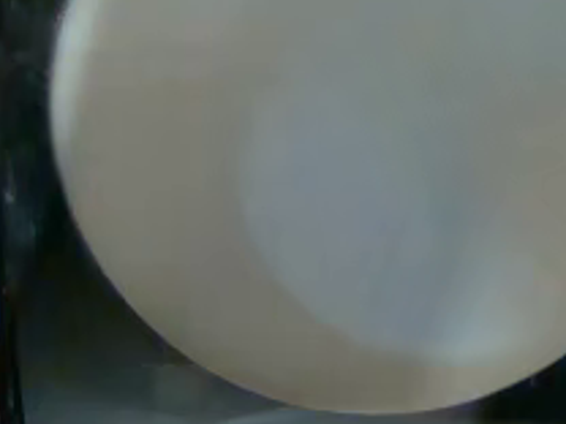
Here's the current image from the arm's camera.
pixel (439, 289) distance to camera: 0.082 m
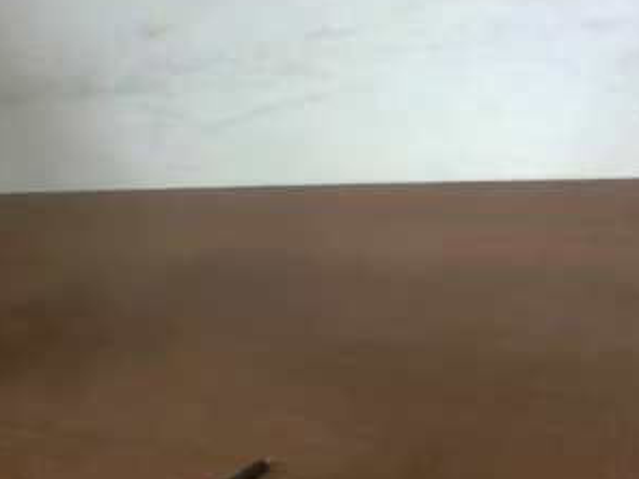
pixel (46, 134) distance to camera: 0.861 m
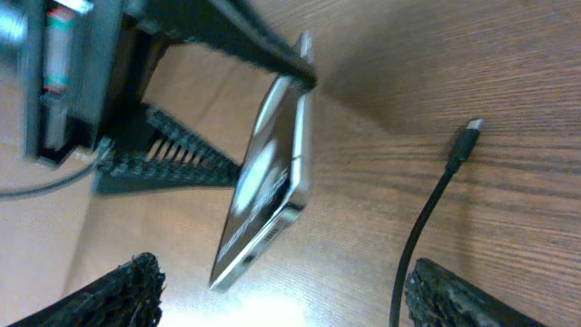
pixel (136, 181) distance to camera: 0.147 m
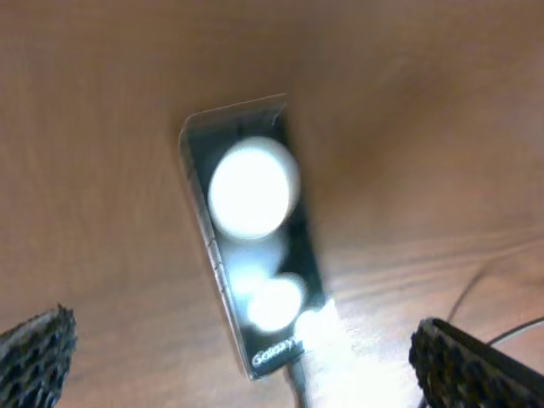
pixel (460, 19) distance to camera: 0.331 m
